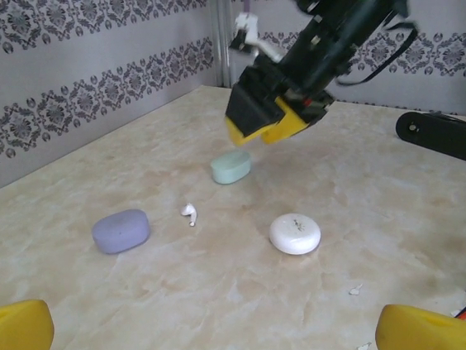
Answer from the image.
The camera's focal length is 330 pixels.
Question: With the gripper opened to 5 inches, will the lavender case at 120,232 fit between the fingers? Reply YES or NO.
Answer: YES

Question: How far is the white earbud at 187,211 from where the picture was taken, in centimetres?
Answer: ~38.0 centimetres

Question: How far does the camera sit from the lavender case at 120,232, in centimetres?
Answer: ~33.2 centimetres

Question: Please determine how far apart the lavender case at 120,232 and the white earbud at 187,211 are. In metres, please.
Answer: ~0.083 metres

